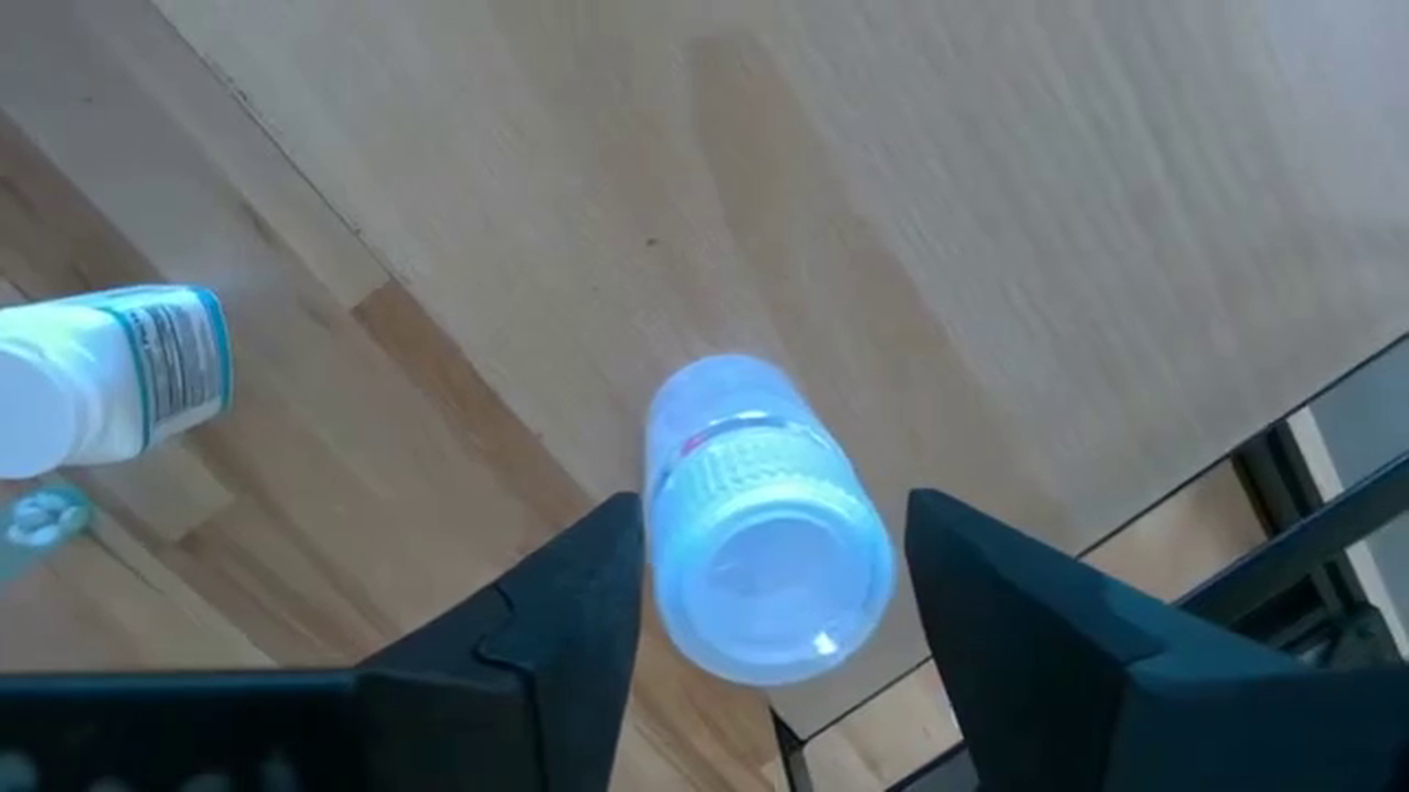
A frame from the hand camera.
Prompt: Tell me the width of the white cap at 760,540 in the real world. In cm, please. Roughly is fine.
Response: 3

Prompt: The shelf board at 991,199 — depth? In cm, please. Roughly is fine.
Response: 14

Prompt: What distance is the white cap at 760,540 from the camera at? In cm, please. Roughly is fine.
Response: 9

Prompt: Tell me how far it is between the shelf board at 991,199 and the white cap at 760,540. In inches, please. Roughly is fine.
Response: 4

